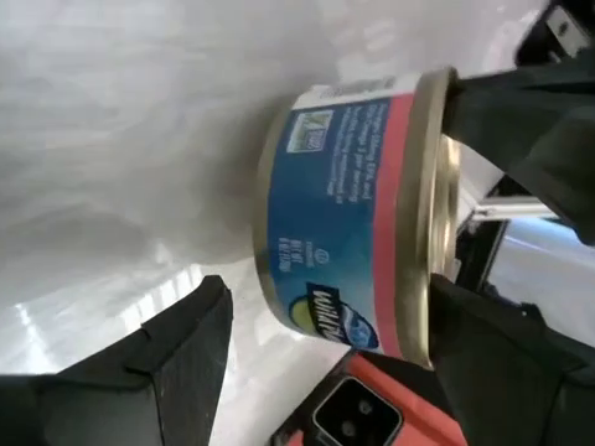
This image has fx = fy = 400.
1. How far from the camera would you say the surface at (249, 219) is? Give it in cm. Just the number.
13.7
2. Quick one: how much further out is the surface at (295, 266) than the surface at (122, 349)? Give it in cm. Just the number.
3.5
3. what depth is the surface at (577, 269) at
Give it in cm. Just the number.
242.5
4. Between the surface at (8, 27) and the surface at (574, 269), which is further from where the shot was taken?
surface at (574, 269)
5. How far away from the viewer does the surface at (201, 390) sit? Give it in cm. Just the number.
8.0
6. Distance from the surface at (249, 219) to the surface at (574, 269)? Give it in cm. Just the number.
285.4
7. What's the straight distance from the surface at (295, 266) over to the surface at (577, 269)? Give it in cm. Just the number.
287.7
